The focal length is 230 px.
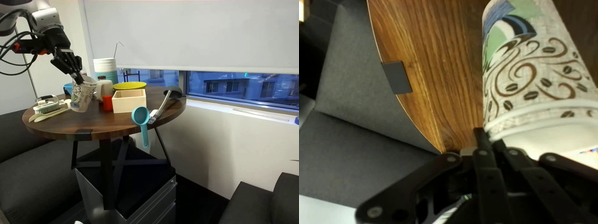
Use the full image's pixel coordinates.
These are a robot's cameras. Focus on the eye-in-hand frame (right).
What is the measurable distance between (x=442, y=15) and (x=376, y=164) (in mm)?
1222

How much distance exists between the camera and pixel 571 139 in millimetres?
165

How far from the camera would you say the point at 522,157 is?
12.2cm

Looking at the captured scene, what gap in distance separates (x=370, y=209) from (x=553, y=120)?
0.099 meters

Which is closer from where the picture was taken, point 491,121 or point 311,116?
point 491,121

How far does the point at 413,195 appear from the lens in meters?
0.092

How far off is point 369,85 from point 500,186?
1.152m

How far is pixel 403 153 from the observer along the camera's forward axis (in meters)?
1.436

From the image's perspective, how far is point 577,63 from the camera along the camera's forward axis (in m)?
0.140

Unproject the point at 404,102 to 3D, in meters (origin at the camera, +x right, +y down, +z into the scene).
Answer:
(-0.065, -0.014, 0.336)

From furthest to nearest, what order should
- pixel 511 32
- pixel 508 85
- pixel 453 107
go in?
pixel 453 107 → pixel 511 32 → pixel 508 85

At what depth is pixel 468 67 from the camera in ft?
0.953

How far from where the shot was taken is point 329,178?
123.5 cm

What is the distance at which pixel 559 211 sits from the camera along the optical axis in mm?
76

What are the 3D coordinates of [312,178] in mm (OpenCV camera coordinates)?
(-727, 355, 1208)

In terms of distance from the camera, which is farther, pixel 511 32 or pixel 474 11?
pixel 474 11

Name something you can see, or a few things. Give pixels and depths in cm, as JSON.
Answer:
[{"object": "cups", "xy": [533, 70], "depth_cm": 14.0}]

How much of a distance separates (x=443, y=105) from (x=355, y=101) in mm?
1019
